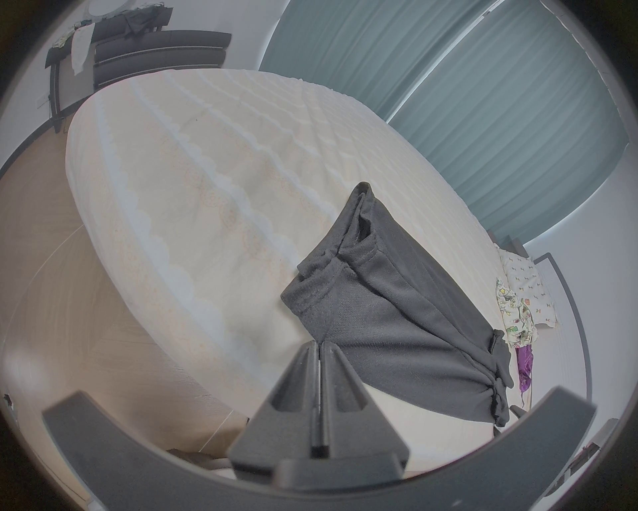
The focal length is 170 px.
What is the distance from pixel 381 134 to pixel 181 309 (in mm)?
808

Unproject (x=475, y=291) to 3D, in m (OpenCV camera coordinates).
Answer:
(0.383, 0.087, 0.326)

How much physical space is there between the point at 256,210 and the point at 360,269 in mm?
107

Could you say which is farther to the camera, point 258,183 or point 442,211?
point 442,211

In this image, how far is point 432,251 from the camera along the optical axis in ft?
0.914

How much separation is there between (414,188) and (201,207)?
0.474 m

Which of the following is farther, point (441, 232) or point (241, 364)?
point (441, 232)

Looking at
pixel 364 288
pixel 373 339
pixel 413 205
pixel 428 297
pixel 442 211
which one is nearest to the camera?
pixel 373 339

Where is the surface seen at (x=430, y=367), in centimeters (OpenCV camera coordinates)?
(12.0, 12.0, 14.5)

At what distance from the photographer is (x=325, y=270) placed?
0.457ft

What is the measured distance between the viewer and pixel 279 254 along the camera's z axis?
133 mm

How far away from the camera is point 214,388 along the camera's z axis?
7.5 centimetres

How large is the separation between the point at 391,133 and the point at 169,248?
109.3 centimetres

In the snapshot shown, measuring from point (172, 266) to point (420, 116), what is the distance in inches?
69.44

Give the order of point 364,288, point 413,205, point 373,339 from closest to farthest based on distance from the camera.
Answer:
point 373,339 → point 364,288 → point 413,205

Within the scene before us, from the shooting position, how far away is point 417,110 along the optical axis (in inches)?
40.54

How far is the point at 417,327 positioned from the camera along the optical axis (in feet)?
0.541

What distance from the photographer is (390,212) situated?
0.858 ft

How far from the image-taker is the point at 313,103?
0.390 m

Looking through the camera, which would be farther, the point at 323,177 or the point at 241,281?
the point at 323,177

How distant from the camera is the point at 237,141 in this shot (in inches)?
6.77

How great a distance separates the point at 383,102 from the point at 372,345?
1.762 metres

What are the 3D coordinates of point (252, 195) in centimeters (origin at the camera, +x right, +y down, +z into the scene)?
(-6.0, -5.5, 14.7)
